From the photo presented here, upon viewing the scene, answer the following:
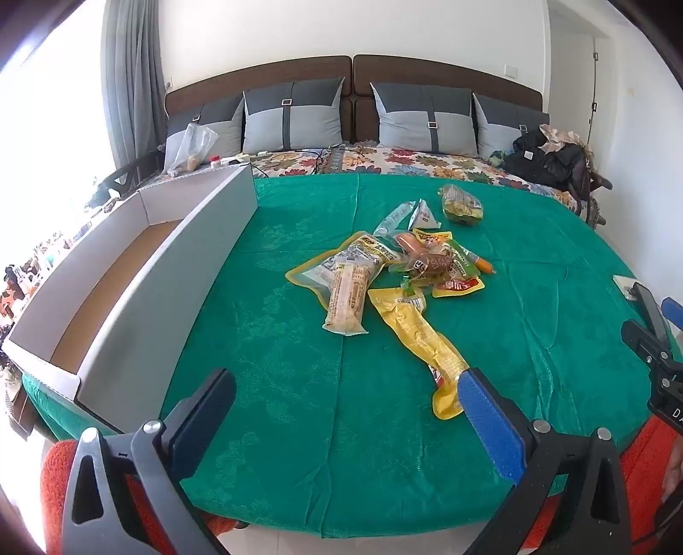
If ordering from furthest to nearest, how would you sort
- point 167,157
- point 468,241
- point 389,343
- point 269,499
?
1. point 167,157
2. point 468,241
3. point 389,343
4. point 269,499

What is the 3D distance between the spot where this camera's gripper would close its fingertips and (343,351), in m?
0.129

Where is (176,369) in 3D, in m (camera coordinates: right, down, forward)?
(-0.187, 0.084, 0.242)

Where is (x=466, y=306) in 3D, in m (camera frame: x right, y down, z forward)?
(0.143, 0.016, 0.287)

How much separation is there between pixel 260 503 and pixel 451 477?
0.477 ft

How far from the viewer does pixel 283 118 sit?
117.8 centimetres

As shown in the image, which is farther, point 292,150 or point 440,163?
point 292,150

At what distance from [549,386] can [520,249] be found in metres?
0.266

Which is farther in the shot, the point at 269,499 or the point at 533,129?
the point at 533,129

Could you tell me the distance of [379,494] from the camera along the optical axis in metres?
0.148

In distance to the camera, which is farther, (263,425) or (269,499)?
(263,425)

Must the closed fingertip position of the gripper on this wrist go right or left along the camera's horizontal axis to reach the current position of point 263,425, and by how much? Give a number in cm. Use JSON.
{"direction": "left", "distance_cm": 7.1}

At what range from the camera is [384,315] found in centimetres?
27.0

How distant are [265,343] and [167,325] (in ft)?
0.365

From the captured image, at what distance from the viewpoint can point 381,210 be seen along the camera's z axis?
523mm

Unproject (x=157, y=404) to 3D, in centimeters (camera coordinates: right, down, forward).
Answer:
(-18.4, 10.9, 19.2)

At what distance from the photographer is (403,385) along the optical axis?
0.723ft

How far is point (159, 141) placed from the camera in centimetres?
132.2

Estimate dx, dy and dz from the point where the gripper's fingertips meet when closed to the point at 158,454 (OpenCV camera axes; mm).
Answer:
(-53, 11, -81)

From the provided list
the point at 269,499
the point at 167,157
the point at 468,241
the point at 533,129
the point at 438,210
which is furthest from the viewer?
the point at 167,157

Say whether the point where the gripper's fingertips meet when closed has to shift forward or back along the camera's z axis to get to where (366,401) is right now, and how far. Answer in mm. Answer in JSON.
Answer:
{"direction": "forward", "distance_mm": 82}

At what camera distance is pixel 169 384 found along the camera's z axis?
0.224m

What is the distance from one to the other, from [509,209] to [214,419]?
0.650 m

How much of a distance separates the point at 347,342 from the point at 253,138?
144.8cm

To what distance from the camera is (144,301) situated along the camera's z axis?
19.0 cm

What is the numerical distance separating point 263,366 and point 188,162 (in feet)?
4.967

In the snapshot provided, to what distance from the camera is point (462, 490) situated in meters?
0.139
